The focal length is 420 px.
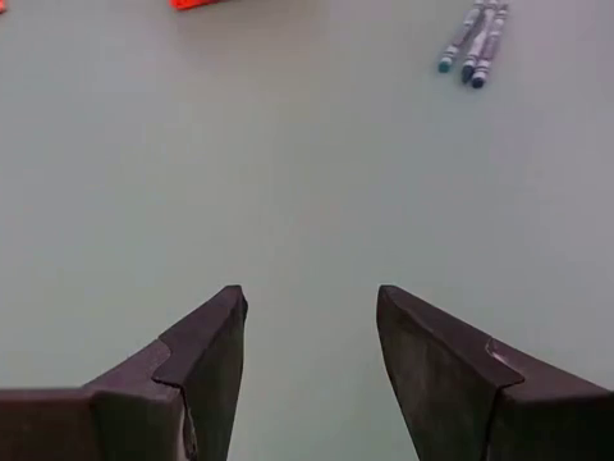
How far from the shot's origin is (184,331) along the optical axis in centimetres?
7.6

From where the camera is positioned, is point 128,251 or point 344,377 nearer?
point 344,377

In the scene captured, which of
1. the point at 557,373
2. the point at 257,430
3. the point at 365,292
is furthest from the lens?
the point at 365,292

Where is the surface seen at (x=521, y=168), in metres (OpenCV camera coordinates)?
(0.134, -0.039, 0.273)

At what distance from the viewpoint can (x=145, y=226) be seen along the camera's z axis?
0.867ft

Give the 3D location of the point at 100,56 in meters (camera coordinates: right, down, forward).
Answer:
(-0.188, -0.158, 0.362)

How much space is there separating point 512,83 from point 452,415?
0.992ft

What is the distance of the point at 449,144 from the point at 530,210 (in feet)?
0.218

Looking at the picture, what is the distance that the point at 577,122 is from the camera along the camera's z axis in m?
0.290

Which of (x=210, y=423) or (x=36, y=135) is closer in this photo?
(x=210, y=423)

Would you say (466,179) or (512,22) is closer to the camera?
(466,179)

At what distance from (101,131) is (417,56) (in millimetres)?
255

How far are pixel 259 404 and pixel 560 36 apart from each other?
345 mm

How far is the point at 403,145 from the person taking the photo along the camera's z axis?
0.289m

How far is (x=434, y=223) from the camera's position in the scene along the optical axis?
0.255 metres

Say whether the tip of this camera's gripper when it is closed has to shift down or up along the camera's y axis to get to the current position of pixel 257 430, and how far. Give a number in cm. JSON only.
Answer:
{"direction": "down", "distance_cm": 7.6}

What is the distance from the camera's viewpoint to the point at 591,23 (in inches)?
13.31

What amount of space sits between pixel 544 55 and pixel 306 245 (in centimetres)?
23.7

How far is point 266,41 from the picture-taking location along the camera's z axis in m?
0.357

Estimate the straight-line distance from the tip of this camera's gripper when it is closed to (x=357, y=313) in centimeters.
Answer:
12.3

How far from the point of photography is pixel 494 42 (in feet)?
1.068

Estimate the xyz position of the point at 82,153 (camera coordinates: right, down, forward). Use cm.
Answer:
(-17.1, -5.9, 30.2)

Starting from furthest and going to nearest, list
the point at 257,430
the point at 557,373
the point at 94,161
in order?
the point at 94,161
the point at 257,430
the point at 557,373

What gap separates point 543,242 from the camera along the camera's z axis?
0.804 feet

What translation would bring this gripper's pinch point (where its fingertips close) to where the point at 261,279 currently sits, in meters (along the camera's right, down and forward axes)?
(-0.028, 0.008, 0.130)

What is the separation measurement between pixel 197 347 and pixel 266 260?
0.582ft

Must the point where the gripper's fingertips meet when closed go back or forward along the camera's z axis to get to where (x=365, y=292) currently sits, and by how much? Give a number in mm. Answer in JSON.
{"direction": "forward", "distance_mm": 123}
